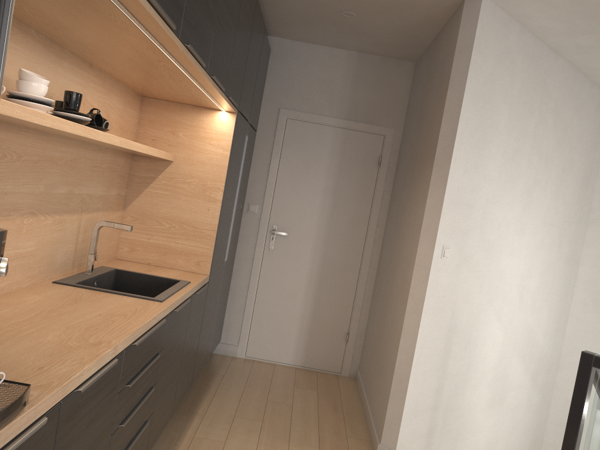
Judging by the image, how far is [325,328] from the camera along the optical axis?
4.81m

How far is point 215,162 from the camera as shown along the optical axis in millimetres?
3536

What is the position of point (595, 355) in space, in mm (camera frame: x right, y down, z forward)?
(1244, 547, 2358)

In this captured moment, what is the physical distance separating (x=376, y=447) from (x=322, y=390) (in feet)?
3.40

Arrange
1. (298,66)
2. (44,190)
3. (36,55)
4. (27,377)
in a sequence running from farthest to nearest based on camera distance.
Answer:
(298,66) > (44,190) > (36,55) > (27,377)

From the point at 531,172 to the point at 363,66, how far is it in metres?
1.66

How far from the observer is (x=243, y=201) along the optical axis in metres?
4.70

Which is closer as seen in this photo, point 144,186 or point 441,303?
point 441,303

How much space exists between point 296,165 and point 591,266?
2.63 metres

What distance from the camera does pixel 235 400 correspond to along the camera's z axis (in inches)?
151

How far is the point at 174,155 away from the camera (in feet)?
11.6

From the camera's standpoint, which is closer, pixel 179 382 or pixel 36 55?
pixel 36 55

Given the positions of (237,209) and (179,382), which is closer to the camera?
(179,382)

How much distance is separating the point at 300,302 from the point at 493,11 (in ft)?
8.83

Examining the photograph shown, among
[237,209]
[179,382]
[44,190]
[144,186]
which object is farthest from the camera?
[237,209]

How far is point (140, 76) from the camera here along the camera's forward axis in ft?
9.11

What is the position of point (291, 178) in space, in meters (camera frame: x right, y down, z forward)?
(-0.07, -0.39, 4.75)

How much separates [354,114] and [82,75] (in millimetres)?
2559

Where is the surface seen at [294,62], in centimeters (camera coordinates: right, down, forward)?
(-4, -135, 471)

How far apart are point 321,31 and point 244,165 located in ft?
3.85

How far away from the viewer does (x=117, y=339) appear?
1.94m

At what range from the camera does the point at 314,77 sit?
15.5 feet

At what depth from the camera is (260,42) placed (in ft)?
13.1
